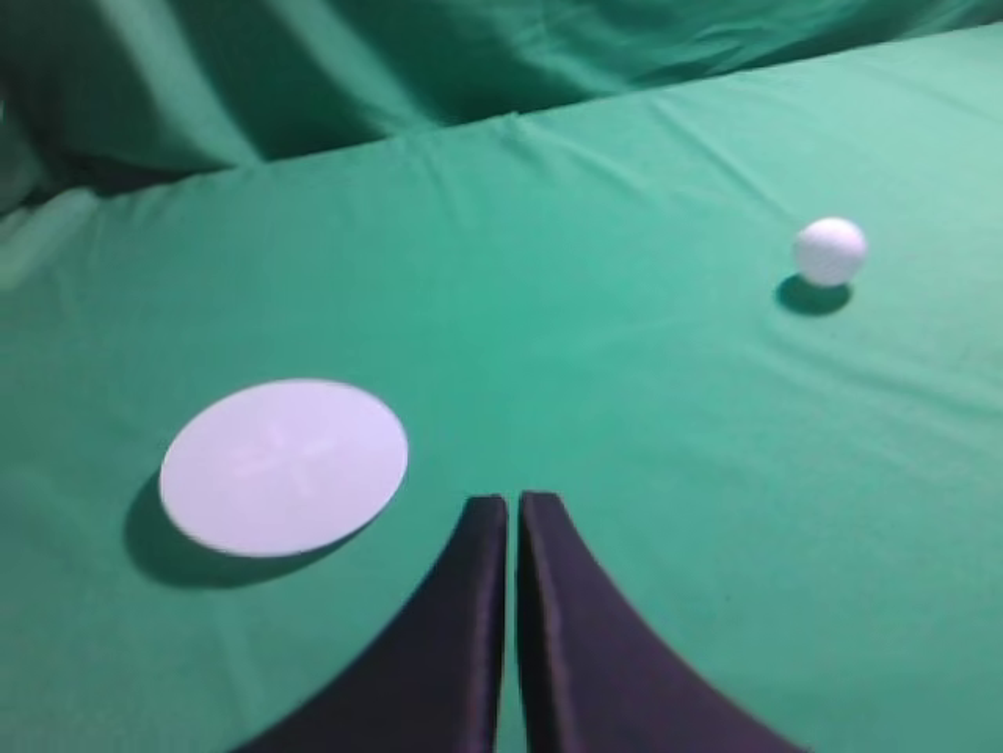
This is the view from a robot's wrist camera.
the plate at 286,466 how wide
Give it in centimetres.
12.0 cm
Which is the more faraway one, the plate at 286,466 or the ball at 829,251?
The ball
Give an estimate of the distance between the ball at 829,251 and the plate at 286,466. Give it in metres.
0.327 m
